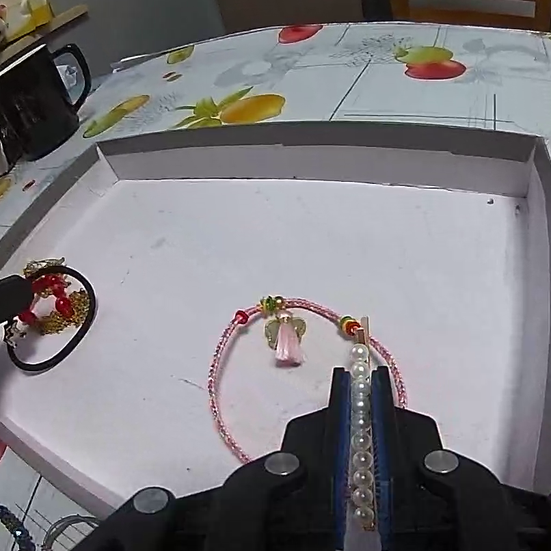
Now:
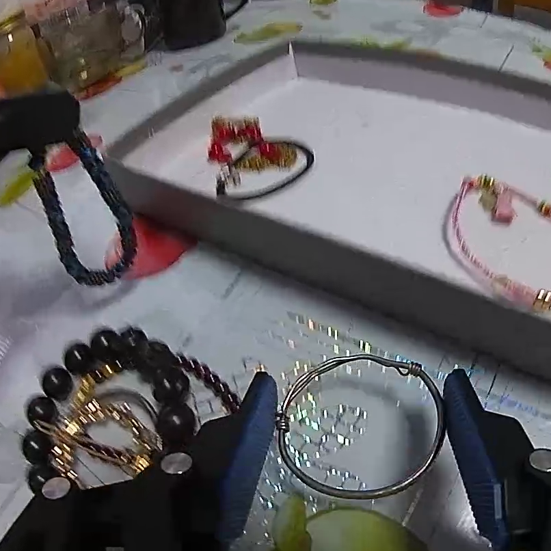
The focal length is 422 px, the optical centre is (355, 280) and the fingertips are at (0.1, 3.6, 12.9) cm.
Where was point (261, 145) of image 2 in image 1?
[59, 299]
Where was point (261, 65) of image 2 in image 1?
[75, 180]
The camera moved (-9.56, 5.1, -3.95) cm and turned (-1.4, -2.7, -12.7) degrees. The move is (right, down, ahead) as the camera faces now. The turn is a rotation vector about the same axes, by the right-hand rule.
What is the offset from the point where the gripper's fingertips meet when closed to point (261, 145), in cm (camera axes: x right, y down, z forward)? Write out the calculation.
Match in image 1: (59, 299)
Lens distortion: too large to triangulate
Depth by eye ≈ 24.0 cm
Right of the camera ≈ -5.7 cm
Down from the camera ≈ -8.1 cm
From the fingertips = (right, down, depth) - fingertips = (-5.7, -8.1, 24.0) - (0.1, 3.6, 12.9) = (-5.8, -11.7, 11.1) cm
Would the fingertips close on that exact spot? no
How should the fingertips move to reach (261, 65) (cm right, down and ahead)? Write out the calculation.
Match in image 1: (75, 180)
Lens distortion: too large to triangulate
Depth by eye ≈ 28.8 cm
Right of the camera ≈ -7.2 cm
Down from the camera ≈ -16.5 cm
From the fingertips = (right, down, depth) - fingertips = (-7.2, -16.5, 28.8) - (0.1, 3.6, 12.9) = (-7.3, -20.1, 15.9) cm
Would the fingertips close on that exact spot? no
